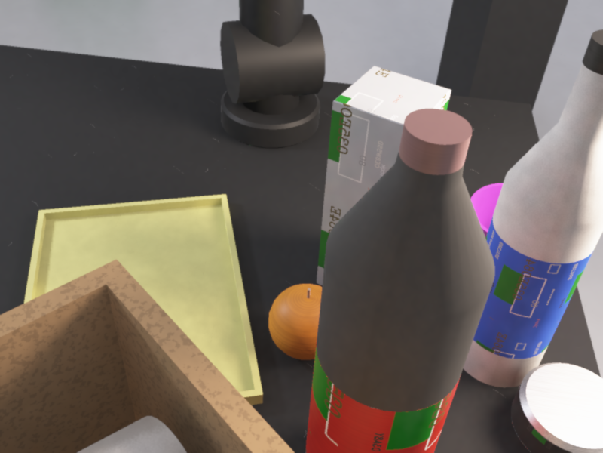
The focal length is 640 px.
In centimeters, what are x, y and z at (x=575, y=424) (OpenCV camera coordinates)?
(21.0, 15.2, 49.0)

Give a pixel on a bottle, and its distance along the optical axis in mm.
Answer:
[543,234], 444 mm

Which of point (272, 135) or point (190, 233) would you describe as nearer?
point (190, 233)

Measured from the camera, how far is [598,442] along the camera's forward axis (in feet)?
1.574

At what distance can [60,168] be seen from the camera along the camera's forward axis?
760mm

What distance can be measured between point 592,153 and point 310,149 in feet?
1.442

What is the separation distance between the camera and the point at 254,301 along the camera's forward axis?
2.021 feet

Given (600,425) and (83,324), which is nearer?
(83,324)

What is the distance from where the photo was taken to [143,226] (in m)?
0.686

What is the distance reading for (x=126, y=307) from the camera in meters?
0.315

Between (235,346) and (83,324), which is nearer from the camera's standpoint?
(83,324)

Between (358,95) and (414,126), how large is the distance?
23.7 centimetres

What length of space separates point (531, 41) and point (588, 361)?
1.096 m

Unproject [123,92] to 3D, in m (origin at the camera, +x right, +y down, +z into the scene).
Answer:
(-0.250, -0.188, 0.901)

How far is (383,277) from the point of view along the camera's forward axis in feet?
0.989

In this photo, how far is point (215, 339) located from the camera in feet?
1.888

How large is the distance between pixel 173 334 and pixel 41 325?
0.066 meters

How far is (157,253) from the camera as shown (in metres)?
0.655
